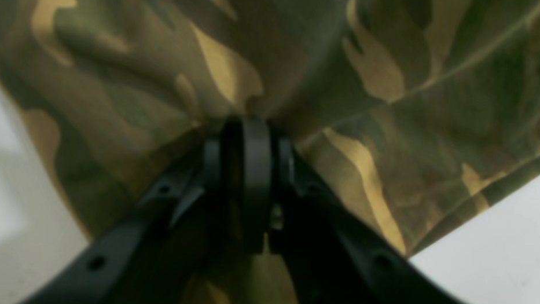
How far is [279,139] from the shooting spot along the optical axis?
0.10 m

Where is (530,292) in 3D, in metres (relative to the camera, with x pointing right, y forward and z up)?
(0.142, 0.180, -0.077)

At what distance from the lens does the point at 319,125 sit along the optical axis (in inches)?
4.75

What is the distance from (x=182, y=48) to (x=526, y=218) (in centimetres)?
19.4

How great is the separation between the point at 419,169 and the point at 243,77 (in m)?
0.08

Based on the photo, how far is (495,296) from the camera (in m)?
0.17

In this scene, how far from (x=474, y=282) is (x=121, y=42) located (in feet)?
0.66

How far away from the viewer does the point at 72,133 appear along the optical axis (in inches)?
3.90

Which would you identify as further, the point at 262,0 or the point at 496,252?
the point at 496,252

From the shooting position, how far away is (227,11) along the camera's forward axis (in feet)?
0.36

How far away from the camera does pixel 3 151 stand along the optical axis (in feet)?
0.35

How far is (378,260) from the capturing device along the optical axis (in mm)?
65

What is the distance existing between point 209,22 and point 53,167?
73 millimetres

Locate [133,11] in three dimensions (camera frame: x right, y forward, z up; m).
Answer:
(-0.045, 0.101, 0.046)

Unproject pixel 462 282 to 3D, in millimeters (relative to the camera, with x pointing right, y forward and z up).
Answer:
(100, 171, -68)

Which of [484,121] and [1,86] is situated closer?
[1,86]

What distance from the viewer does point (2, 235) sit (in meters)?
0.11

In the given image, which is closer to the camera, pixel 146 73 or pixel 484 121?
pixel 146 73

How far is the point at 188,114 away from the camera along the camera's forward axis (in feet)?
0.35

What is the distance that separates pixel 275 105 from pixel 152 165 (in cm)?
4.9

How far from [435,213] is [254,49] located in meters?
0.10
